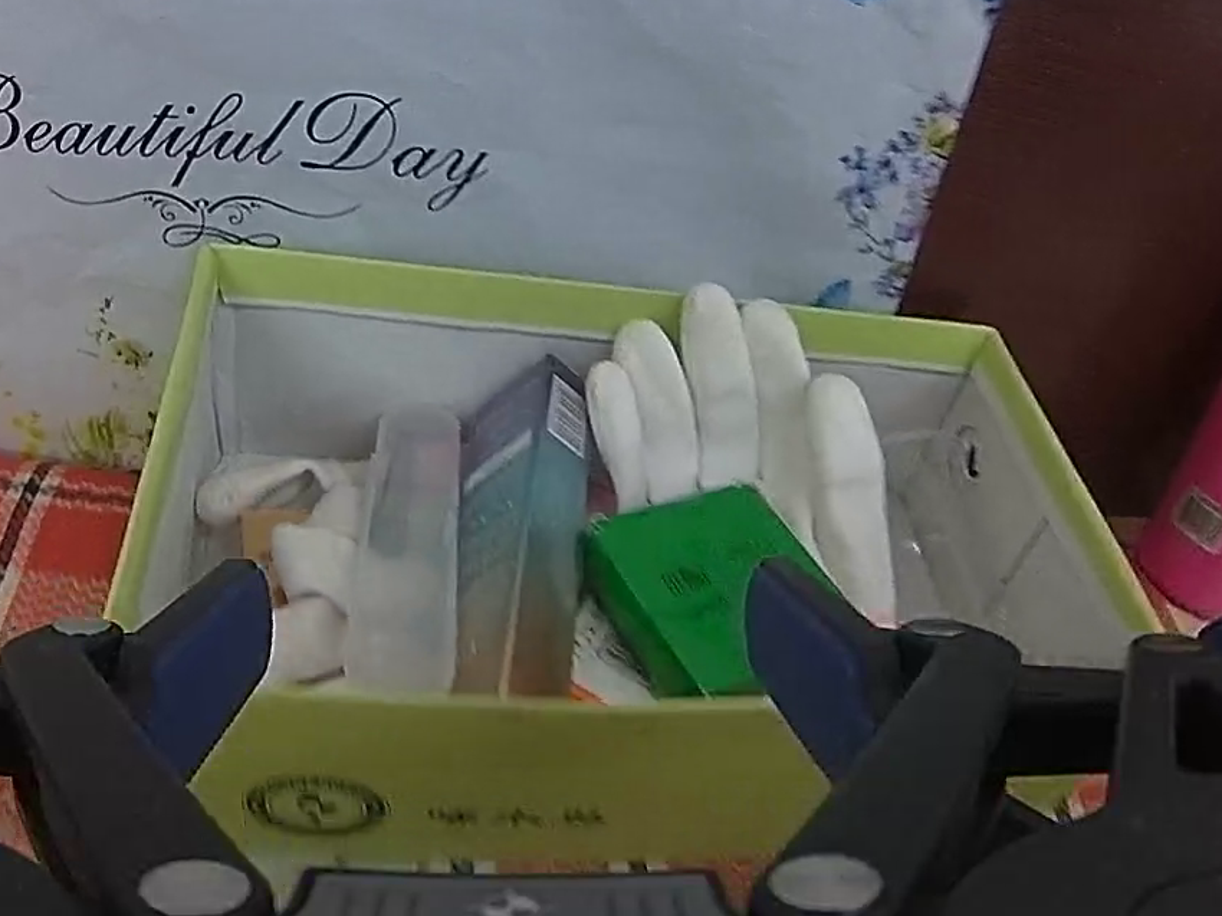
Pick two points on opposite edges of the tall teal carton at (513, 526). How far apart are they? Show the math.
Physical size ≈ 3.5 cm
Edges: (459, 523), (580, 531)
Size in the image = √((580 - 459)² + (531 - 523)²) = 121 px
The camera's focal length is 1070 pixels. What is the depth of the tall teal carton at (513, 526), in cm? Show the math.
Distance = focal length × physical size / size in the image = 1070 × 3.5 / 121 = 31.0 cm
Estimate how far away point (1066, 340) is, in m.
0.391
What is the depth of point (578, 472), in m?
0.321
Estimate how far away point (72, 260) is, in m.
0.334
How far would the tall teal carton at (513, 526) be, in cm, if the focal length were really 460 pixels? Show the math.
Distance = focal length × physical size / size in the image = 460 × 3.5 / 121 = 13.3 cm
